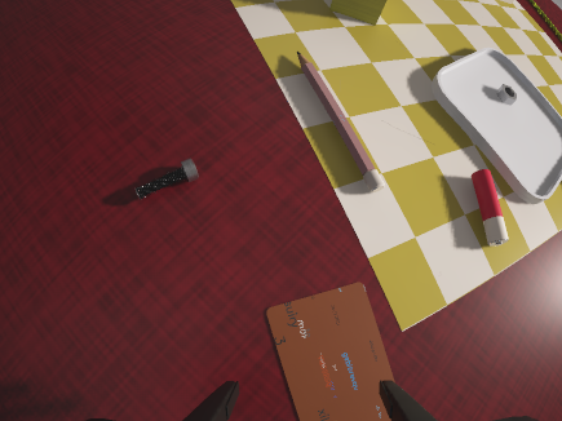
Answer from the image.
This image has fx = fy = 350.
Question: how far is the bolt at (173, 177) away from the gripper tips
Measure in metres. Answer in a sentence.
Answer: The distance from the fingertips to the bolt at (173, 177) is 0.126 m.

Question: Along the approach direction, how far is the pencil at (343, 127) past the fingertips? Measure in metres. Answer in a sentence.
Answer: In the gripper's forward direction, the gap from the tips to the pencil at (343, 127) measures 0.094 m.

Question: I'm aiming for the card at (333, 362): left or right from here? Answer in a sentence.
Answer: In this image, the card at (333, 362) sits on the gripper's right.

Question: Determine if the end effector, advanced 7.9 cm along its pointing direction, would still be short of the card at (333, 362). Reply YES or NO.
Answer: NO

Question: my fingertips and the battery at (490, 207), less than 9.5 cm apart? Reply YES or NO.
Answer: NO

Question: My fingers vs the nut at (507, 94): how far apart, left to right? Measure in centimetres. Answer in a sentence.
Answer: The left/right gap between the gripper fingers and the nut at (507, 94) measures 17.0 cm right.

